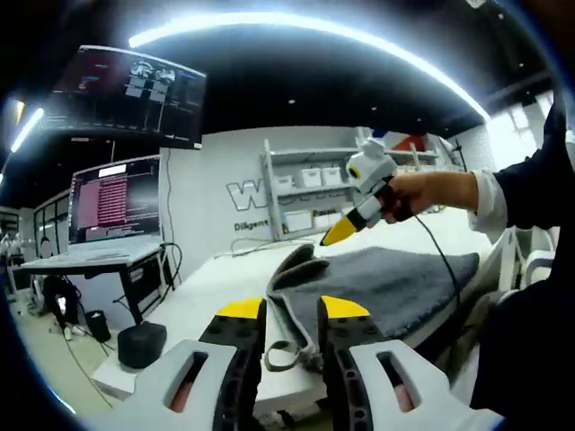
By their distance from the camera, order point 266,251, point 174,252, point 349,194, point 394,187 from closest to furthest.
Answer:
point 394,187 < point 266,251 < point 174,252 < point 349,194

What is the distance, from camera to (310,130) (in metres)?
3.372

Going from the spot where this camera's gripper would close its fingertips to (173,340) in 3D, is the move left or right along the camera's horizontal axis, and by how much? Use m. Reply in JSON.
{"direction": "left", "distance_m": 0.156}

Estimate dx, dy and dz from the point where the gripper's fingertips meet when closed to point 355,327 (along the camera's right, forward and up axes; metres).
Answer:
(0.031, -0.055, 0.001)

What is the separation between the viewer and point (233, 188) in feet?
9.562

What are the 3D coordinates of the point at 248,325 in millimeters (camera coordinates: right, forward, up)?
(-20, 77, -52)

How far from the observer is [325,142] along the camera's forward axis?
3.412 m

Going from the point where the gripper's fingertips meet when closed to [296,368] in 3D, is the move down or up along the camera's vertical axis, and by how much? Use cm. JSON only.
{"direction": "down", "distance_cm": 9.1}

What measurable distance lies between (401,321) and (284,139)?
3396 mm

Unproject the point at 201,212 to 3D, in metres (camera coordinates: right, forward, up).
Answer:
(-1.304, 2.593, 0.028)

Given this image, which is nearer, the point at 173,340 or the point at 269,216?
the point at 173,340

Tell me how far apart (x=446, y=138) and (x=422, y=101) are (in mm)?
2745

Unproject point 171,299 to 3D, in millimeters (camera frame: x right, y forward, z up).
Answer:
(-278, 348, -198)

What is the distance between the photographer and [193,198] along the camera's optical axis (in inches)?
100.58

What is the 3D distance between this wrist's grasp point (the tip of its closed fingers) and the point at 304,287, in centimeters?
20.3

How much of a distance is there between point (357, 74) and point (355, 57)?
356 millimetres

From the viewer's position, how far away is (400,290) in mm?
220

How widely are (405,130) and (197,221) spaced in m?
4.959

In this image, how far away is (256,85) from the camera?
7.101 feet

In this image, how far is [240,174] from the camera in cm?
296.5

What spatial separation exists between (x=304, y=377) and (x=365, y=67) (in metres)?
3.066

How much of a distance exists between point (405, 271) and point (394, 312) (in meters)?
0.137

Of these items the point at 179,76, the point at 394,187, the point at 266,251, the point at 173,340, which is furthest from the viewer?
the point at 266,251

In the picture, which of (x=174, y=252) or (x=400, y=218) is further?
(x=174, y=252)

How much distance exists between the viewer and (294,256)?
36.7 centimetres

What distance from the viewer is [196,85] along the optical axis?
534 mm

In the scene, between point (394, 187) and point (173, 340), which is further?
point (394, 187)
